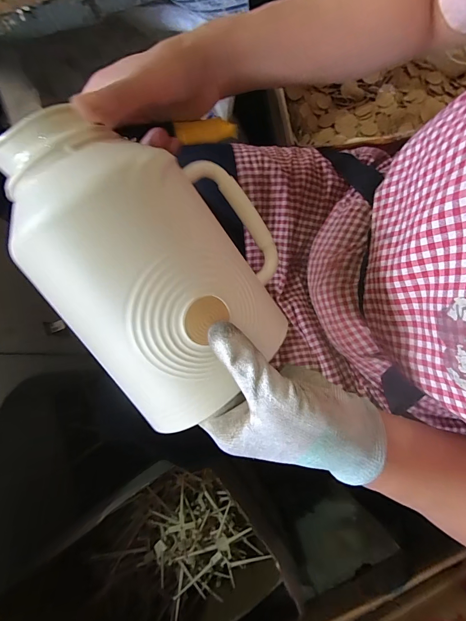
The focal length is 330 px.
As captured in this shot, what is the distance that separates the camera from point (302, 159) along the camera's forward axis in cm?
42.7

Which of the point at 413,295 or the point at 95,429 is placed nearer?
the point at 413,295

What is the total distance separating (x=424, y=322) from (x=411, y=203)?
0.294 ft

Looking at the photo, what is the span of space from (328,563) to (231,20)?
797 millimetres

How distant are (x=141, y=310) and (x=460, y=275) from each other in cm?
20.0

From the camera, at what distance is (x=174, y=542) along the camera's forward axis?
597 mm

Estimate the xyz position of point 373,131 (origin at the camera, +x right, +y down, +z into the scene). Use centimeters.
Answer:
(26.5, -33.8, 59.7)

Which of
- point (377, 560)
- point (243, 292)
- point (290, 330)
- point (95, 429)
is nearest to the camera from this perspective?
point (243, 292)

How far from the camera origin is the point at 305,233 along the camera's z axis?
43.1cm

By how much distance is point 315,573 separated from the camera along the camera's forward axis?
60.6cm

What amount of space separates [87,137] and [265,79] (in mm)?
172

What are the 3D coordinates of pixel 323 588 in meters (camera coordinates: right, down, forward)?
(0.157, 0.479, 0.593)

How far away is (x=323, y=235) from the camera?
0.40m

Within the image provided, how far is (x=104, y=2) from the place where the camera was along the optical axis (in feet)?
1.30

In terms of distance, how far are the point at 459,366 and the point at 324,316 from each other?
0.17 meters

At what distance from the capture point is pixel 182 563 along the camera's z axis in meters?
0.58

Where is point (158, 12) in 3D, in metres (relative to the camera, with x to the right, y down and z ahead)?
(-0.121, -0.486, 0.507)

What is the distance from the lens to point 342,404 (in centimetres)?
23.1

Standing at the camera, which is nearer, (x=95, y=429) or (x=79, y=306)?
(x=79, y=306)

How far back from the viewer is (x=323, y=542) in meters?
0.65

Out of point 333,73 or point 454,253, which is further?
point 333,73

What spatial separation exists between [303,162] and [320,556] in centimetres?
68.3

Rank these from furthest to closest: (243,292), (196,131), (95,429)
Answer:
(95,429) > (196,131) > (243,292)
